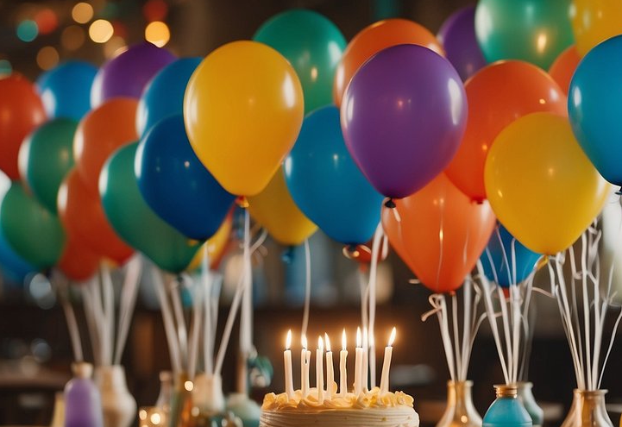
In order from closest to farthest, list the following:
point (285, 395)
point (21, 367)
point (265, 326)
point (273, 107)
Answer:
point (285, 395) < point (273, 107) < point (21, 367) < point (265, 326)

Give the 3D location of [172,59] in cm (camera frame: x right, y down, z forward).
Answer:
(-41, -46, 389)

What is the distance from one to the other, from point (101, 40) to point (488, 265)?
8.93 m

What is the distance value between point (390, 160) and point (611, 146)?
459mm

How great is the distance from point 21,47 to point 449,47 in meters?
14.3

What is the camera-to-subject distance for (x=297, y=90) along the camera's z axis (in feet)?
9.47

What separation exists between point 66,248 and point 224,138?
132 cm

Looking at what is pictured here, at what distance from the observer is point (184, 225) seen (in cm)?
303

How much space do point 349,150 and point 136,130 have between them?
3.40 ft

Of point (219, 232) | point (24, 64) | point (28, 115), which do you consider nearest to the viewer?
point (219, 232)

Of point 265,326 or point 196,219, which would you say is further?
point 265,326

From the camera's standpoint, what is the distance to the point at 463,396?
2774 millimetres

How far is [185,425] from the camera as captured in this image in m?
3.12

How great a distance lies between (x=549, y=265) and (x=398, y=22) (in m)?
0.85

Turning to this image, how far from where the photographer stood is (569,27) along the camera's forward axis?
343cm

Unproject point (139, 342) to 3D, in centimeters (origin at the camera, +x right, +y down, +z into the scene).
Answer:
(-115, 87, 866)

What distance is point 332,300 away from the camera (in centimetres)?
1347

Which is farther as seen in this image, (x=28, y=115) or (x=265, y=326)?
(x=265, y=326)

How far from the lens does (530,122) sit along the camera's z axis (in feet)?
7.93

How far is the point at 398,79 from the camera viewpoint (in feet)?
8.31

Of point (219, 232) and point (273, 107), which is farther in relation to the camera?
point (219, 232)

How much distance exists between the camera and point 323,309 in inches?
348

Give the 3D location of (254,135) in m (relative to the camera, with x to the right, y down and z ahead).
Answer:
(-0.12, -0.17, 2.81)
